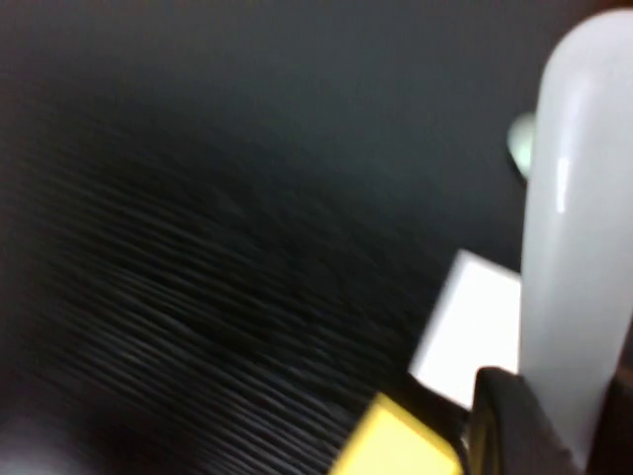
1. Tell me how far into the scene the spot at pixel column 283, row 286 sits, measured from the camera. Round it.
Approx. 26 centimeters
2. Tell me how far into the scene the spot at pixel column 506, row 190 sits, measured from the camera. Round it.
Approx. 26 centimeters
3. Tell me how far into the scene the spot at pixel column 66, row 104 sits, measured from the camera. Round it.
Approx. 28 centimeters
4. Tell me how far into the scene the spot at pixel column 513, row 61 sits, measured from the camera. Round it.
Approx. 26 centimeters
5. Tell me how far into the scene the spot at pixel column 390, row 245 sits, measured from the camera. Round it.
Approx. 26 centimeters
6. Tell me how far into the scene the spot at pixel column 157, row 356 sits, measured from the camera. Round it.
Approx. 27 centimeters
